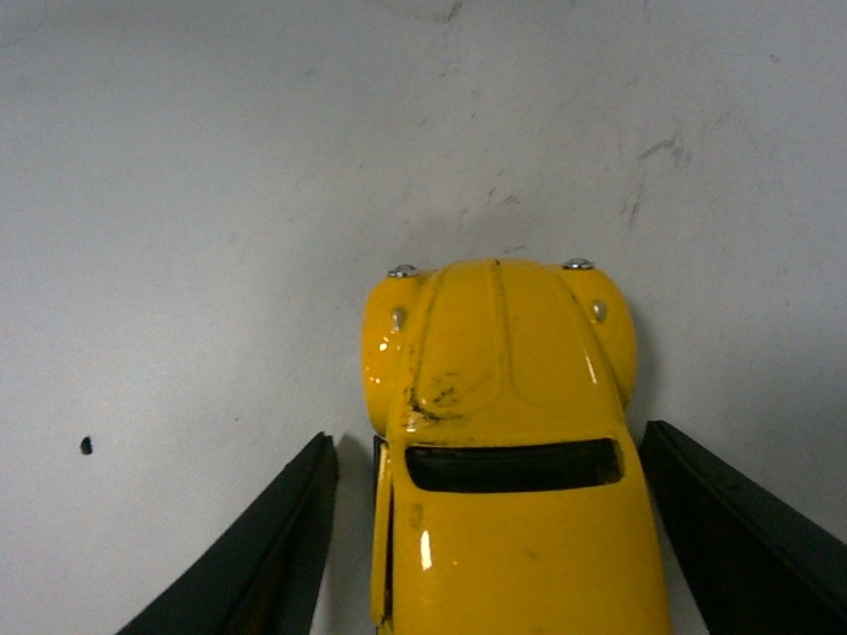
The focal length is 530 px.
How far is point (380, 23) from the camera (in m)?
0.135
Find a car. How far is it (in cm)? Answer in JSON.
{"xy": [516, 525], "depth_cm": 7.4}
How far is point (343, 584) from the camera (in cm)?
9.9
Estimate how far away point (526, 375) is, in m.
0.085
